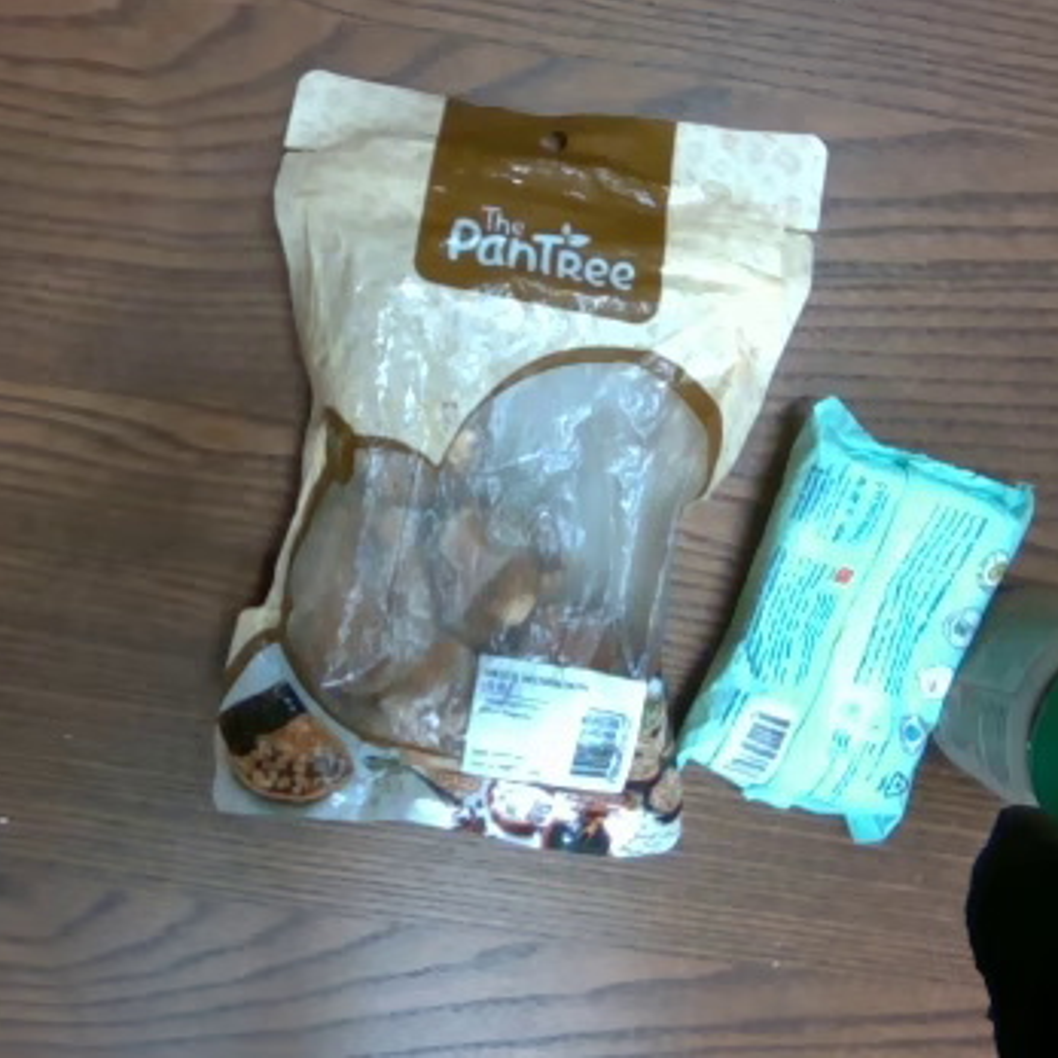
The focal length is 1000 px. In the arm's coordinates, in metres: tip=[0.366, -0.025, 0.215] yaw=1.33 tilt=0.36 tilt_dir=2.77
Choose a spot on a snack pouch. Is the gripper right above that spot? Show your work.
Snack pouch: at (550, 263)
Spot straight below the gripper: (407, 564)
Error right in the image ≈ 0.039 m
Error up in the image ≈ 0.085 m
Image right, in the arm's axes = (cos(yaw), sin(yaw)) = (cos(1.33), sin(1.33)) = (0.238, 0.971)
Image up, in the arm's axes = (-sin(yaw), cos(yaw)) = (-0.971, 0.238)
Move = error right × image right + error up × image up = 0.039 × (0.238, 0.971) + 0.085 × (-0.971, 0.238) = (-0.073, 0.058) m
Goal = tip + move = (0.366, -0.025) + (-0.073, 0.058) = (0.293, 0.033) m
Length of the move = √((-0.073)² + 0.058²) = 0.093 m
Lined up (within 0.02 m)? 0.093 ≥ 0.02, so no
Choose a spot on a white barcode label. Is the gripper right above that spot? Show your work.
White barcode label: at (556, 718)
Spot straight below the gripper: (407, 564)
Error right in the image ≈ 0.043 m
Error up in the image ≈ -0.044 m
Image right, in the arm's axes = (cos(yaw), sin(yaw)) = (cos(1.33), sin(1.33)) = (0.238, 0.971)
Image up, in the arm's axes = (-sin(yaw), cos(yaw)) = (-0.971, 0.238)
Move = error right × image right + error up × image up = 0.043 × (0.238, 0.971) + (-0.044) × (-0.971, 0.238) = (0.053, 0.031) m
Goal = tip + move = (0.366, -0.025) + (0.053, 0.031) = (0.419, 0.006) m
Length of the move = √(0.053² + 0.031²) = 0.061 m
Lined up (within 0.02 m)? 0.061 ≥ 0.02, so no
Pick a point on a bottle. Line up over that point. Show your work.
Bottle: at (1044, 693)
Spot straight below the gripper: (407, 564)
Error right in the image ≈ 0.171 m
Error up in the image ≈ -0.030 m
Image right, in the arm's axes = (cos(yaw), sin(yaw)) = (cos(1.33), sin(1.33)) = (0.238, 0.971)
Image up, in the arm's axes = (-sin(yaw), cos(yaw)) = (-0.971, 0.238)
Move = error right × image right + error up × image up = 0.171 × (0.238, 0.971) + (-0.030) × (-0.971, 0.238) = (0.070, 0.159) m
Goal = tip + move = (0.366, -0.025) + (0.070, 0.159) = (0.436, 0.134) m
Length of the move = √(0.070² + 0.159²) = 0.174 m
Lined up before the move (within 0.02 m)? 0.174 ≥ 0.02, so no
